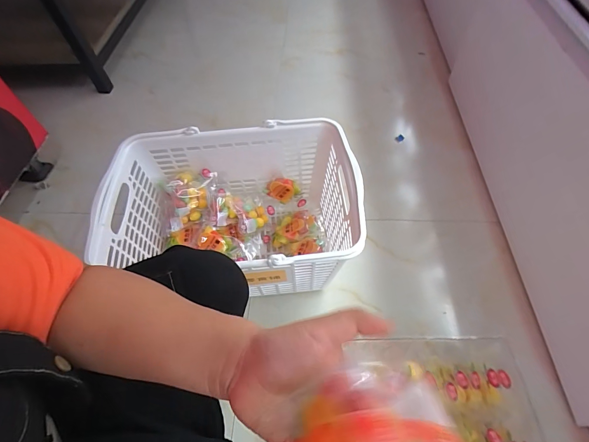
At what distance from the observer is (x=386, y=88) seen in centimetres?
95.3

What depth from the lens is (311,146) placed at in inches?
25.90

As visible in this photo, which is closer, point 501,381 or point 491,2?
point 501,381

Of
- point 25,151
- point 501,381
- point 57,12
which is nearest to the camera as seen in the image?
point 501,381

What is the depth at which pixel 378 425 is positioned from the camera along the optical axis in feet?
0.472

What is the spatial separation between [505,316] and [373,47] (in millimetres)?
963

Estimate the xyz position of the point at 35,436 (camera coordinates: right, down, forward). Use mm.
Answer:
(-174, 145, 212)

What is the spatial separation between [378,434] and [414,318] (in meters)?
0.555

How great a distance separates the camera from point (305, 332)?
204mm

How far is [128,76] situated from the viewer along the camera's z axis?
1087 mm

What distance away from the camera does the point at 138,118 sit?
1.082 meters

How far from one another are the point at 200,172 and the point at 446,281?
0.570 meters

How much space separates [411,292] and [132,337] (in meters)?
0.576

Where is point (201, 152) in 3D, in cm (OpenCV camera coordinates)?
(-19.4, -14.3, 66.2)

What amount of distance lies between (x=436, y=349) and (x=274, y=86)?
0.978 meters

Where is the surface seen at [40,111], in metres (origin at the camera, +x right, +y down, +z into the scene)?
(-0.859, -0.372, 1.072)

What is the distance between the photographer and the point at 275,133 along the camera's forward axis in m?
0.631

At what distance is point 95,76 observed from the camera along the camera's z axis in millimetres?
1075

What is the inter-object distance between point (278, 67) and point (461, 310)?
0.941 metres

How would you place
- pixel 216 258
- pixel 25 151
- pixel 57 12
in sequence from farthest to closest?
pixel 57 12, pixel 25 151, pixel 216 258

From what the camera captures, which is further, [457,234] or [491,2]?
[491,2]

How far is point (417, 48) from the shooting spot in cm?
106.5

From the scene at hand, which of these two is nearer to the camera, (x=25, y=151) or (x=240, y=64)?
(x=25, y=151)
